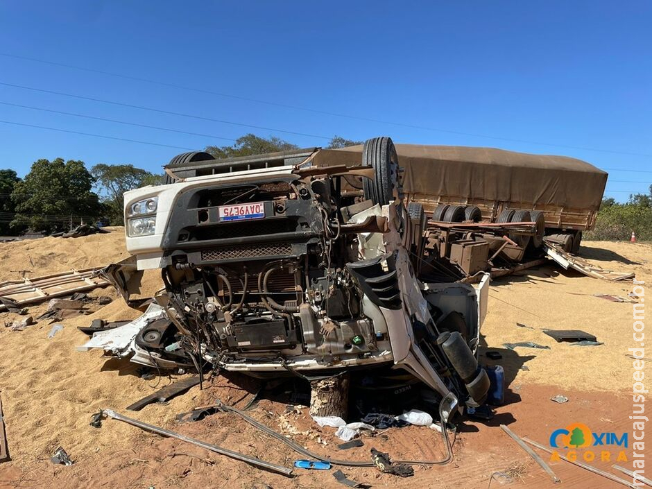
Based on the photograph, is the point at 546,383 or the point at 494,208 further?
the point at 494,208

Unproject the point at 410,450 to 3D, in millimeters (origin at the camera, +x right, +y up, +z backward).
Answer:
(643, -1560, -3252)

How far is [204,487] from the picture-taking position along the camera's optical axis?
9.03ft

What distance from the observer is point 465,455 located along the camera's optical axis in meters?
3.20

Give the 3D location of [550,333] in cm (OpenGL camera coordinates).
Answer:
(336, -134, -643)

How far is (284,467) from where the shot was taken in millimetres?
2953

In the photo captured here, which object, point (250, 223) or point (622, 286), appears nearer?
point (250, 223)

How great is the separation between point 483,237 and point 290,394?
310 inches

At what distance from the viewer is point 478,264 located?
32.3ft

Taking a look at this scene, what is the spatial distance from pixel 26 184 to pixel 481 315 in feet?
97.2

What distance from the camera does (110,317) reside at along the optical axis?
6.92 metres

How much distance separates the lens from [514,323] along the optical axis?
285 inches

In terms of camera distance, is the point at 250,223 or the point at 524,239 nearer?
the point at 250,223

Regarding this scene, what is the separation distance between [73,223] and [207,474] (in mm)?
27022

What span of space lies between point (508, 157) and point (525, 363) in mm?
10241

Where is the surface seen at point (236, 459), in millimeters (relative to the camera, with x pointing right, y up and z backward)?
(-639, -1542, -3080)

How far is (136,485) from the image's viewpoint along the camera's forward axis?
2768 mm

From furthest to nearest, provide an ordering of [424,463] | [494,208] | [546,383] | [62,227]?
1. [62,227]
2. [494,208]
3. [546,383]
4. [424,463]

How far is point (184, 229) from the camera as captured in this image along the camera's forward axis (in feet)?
10.5

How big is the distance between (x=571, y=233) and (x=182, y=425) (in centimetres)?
1448

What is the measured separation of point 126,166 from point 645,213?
36343 mm

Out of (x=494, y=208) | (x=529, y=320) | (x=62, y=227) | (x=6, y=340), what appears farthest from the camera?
(x=62, y=227)

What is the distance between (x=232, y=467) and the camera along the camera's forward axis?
2.97m
